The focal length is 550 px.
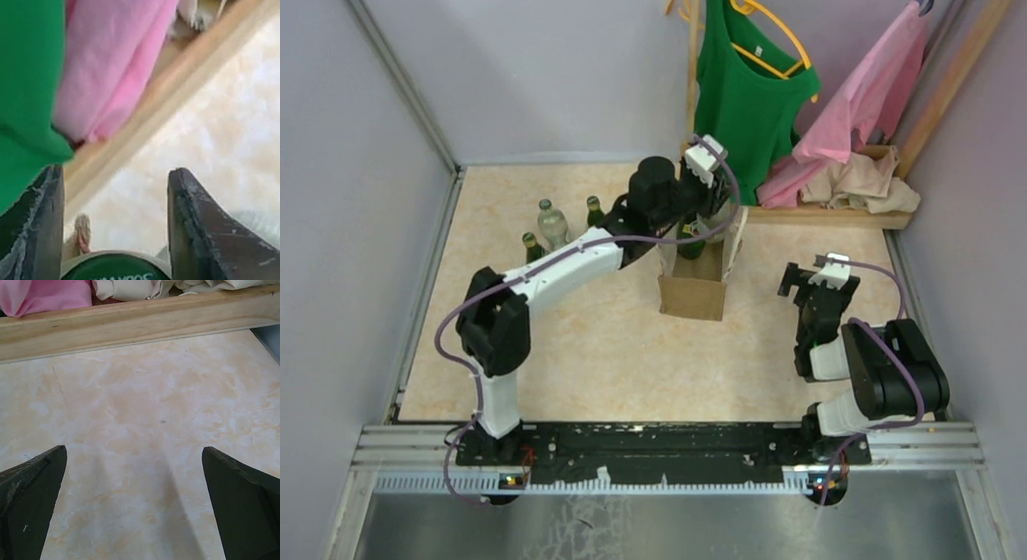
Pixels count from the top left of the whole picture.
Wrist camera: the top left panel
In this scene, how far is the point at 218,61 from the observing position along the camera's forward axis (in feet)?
1.681

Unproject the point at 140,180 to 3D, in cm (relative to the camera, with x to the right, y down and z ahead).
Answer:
(-0.1, 3.4, 46.3)

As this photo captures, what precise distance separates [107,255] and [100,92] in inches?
10.66

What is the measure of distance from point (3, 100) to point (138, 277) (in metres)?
0.289

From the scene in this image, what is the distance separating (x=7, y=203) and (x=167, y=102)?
157 millimetres

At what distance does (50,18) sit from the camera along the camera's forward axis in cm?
28.4

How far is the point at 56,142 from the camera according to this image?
38.2cm

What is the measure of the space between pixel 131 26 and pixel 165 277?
256 mm

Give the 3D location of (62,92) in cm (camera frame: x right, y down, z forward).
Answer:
(-5.3, -3.3, 37.1)

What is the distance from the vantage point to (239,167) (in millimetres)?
469

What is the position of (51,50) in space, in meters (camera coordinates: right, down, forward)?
(-0.050, -0.051, 0.307)

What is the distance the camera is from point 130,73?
370 mm

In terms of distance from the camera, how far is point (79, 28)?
1.180 feet

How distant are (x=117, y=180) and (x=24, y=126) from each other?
0.118 m

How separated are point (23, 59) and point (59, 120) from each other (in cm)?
7.9

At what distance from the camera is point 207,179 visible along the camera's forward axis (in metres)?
0.464

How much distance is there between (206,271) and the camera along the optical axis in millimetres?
84

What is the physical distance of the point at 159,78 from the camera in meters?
0.456
